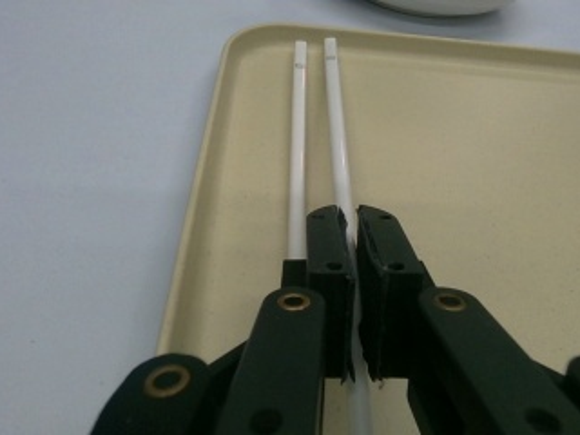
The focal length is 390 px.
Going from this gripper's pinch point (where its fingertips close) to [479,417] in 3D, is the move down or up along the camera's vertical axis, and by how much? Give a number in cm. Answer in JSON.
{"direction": "down", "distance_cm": 1.7}

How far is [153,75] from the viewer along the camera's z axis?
206mm

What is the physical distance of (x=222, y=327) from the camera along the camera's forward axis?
0.121 metres

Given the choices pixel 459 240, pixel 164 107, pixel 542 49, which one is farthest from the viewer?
pixel 542 49

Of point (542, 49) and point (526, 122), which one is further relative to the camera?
point (542, 49)

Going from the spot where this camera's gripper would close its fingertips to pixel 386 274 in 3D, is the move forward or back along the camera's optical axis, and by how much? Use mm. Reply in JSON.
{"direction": "back", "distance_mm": 38}

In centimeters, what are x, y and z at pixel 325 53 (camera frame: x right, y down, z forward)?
(2.0, -9.1, 21.8)

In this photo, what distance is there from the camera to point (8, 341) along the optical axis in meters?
0.114

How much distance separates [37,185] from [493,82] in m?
0.238

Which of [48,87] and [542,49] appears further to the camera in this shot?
[542,49]

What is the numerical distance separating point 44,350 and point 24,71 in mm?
153

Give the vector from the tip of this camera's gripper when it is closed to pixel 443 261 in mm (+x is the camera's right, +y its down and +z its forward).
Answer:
(41, 9, 29)

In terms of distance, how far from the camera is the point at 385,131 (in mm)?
188

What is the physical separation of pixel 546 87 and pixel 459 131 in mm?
86

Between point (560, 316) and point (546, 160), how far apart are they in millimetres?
87

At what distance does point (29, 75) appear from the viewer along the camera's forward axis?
198 millimetres

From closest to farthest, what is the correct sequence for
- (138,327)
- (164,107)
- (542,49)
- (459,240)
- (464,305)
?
(464,305) → (138,327) → (459,240) → (164,107) → (542,49)

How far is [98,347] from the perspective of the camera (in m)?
0.115

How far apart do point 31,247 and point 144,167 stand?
4.9 cm

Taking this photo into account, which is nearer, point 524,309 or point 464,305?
point 464,305

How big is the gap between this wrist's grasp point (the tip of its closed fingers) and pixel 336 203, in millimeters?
35

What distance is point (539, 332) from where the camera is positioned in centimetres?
12.7

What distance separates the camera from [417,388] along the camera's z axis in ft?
0.235

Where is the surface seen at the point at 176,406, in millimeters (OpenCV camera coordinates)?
(-14, 24, 51)

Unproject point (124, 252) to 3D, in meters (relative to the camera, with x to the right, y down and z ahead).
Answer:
(-0.056, 0.012, 0.136)

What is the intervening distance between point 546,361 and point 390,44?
0.614 feet

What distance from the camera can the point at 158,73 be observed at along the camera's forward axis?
208 mm
